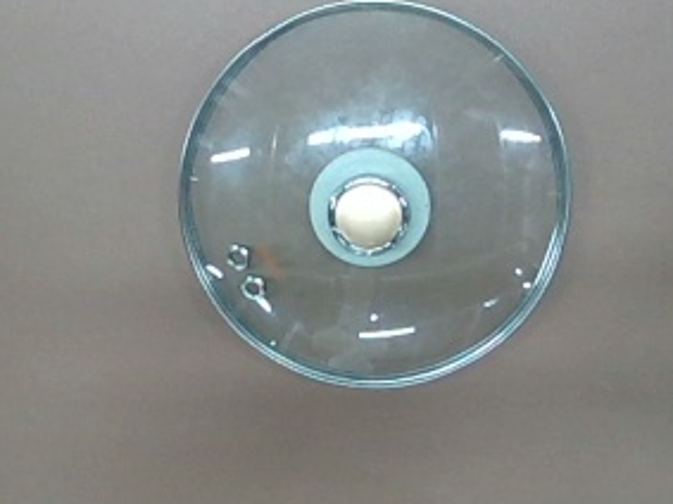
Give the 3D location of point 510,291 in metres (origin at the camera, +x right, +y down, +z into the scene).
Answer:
(0.107, 0.024, 0.575)

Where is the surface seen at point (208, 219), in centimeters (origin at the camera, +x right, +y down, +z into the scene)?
(-8.0, -2.1, 57.5)

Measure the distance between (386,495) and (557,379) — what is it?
0.440ft

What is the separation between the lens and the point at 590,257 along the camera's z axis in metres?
0.568

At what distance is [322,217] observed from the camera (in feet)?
1.841

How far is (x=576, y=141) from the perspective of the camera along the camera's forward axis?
0.554 metres

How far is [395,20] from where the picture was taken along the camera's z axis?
54.4 centimetres

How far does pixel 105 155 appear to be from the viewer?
0.569m

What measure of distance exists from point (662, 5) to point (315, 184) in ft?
0.755

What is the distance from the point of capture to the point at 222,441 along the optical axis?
1.985 ft

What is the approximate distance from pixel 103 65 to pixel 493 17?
237 millimetres

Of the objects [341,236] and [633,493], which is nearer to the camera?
[341,236]

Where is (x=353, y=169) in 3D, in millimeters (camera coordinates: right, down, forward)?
(10, -50, 556)

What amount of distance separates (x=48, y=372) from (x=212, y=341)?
0.364 feet

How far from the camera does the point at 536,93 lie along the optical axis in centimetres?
54.8

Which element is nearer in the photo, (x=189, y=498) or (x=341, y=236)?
(x=341, y=236)

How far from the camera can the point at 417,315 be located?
581 millimetres

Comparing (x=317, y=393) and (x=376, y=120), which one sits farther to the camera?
(x=317, y=393)

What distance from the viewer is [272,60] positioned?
0.552 metres

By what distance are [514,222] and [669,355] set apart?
0.129 metres

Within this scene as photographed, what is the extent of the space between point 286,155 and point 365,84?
0.065 metres
